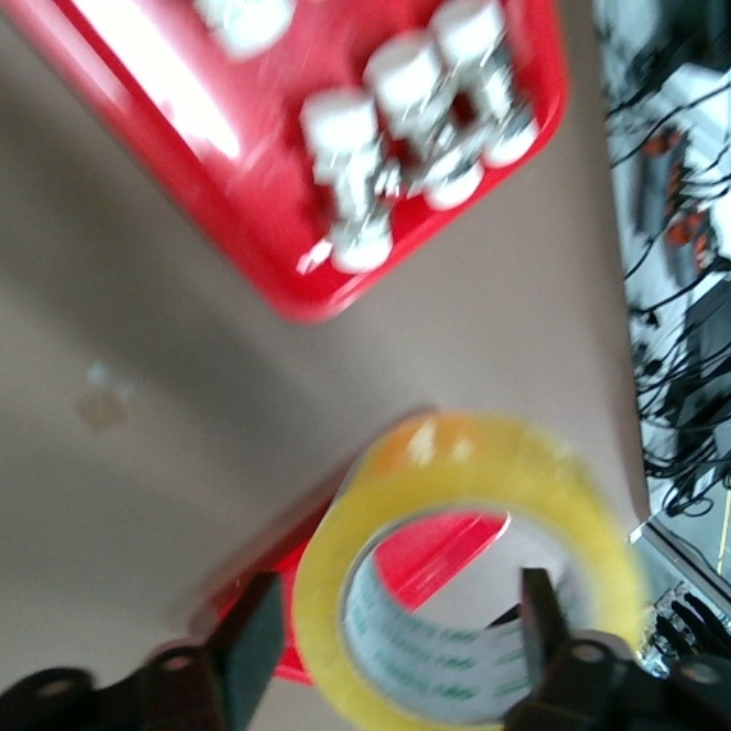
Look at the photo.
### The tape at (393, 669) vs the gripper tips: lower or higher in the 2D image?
Lower.

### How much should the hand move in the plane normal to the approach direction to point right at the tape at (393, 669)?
Left: 9 millimeters, down: 65 millimeters.

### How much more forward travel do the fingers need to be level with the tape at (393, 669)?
70 millimeters.

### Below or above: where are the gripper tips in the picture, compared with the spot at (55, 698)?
Above.

